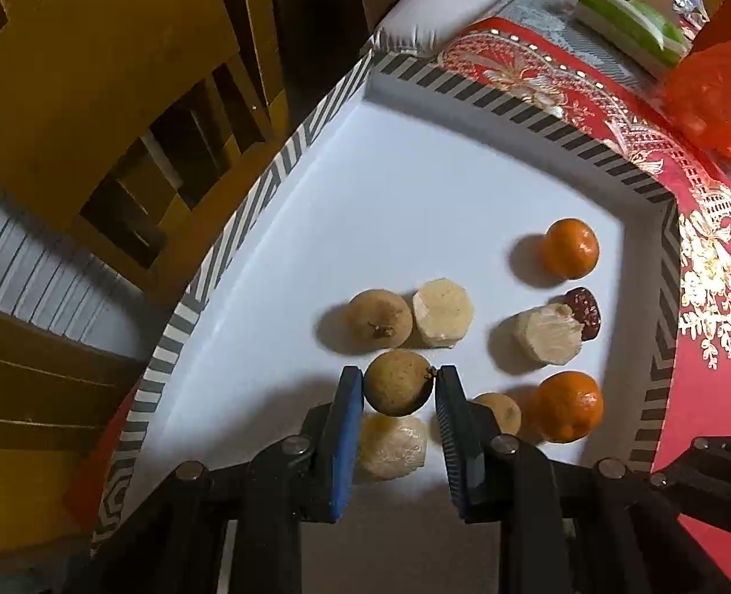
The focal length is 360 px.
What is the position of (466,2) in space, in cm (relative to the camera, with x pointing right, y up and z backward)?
(18.3, 58.2, -49.8)

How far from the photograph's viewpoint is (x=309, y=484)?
7.3cm

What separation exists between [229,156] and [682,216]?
75.6cm

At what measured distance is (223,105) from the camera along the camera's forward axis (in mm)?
557

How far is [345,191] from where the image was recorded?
0.621 ft

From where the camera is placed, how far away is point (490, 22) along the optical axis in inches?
10.43

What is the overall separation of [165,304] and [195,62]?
1.289ft

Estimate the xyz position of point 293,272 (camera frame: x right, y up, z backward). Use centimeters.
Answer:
(-3.6, 1.2, -17.4)

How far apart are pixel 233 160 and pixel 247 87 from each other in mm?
231

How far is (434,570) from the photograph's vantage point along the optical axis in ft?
0.431

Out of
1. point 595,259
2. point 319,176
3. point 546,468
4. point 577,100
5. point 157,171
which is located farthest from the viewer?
point 157,171

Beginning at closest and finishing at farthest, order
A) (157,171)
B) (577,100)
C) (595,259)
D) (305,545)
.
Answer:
(305,545) < (595,259) < (577,100) < (157,171)

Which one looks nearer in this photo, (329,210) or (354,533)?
(354,533)

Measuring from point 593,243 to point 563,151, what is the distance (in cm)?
7.0

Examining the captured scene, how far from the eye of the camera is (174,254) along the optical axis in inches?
22.26

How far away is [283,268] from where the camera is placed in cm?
17.5

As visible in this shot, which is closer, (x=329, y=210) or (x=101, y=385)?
(x=329, y=210)

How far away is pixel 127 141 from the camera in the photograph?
35.3cm

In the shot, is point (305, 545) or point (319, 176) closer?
point (305, 545)

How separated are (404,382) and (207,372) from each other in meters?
0.101

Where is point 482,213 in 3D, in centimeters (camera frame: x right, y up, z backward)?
(6.6, 4.7, -18.7)

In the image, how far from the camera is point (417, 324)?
15.2 centimetres
